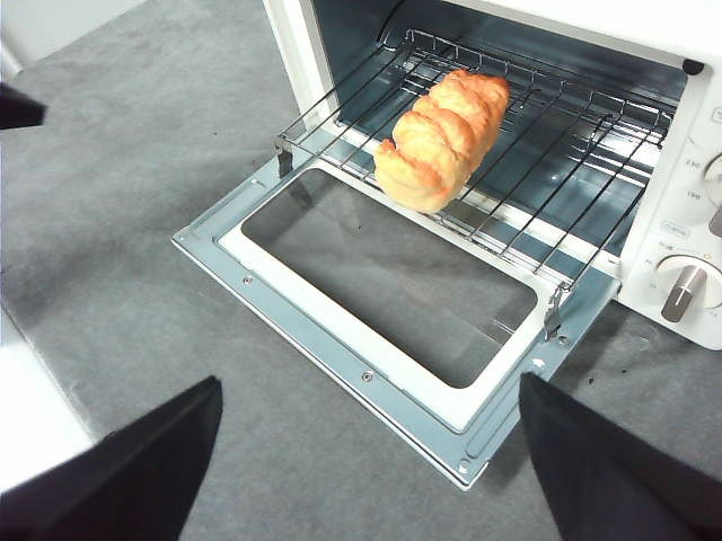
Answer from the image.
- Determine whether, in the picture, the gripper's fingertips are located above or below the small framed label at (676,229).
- below
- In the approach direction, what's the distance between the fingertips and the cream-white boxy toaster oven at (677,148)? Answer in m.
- 0.129 m
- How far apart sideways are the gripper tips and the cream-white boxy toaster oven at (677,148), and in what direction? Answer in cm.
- right by 13.7 cm
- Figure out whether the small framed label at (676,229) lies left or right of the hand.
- right
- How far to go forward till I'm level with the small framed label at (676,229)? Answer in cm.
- 14.5 cm
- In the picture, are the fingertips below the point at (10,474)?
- no
